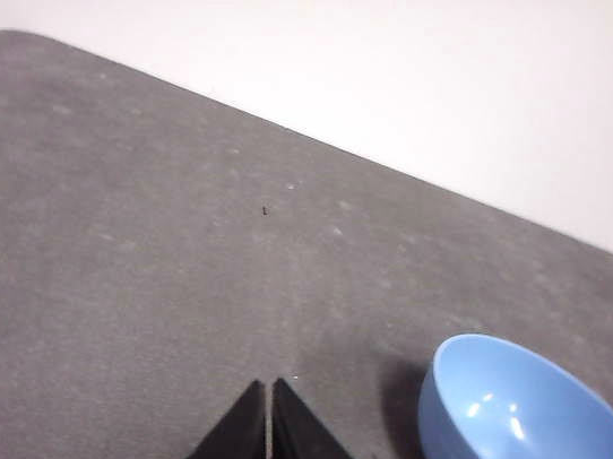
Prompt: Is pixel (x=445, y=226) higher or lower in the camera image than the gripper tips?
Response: higher

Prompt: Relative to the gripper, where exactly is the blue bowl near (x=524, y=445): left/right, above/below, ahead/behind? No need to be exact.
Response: 158mm to the right, 144mm down, 159mm forward

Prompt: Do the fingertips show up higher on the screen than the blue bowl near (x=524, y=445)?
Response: yes

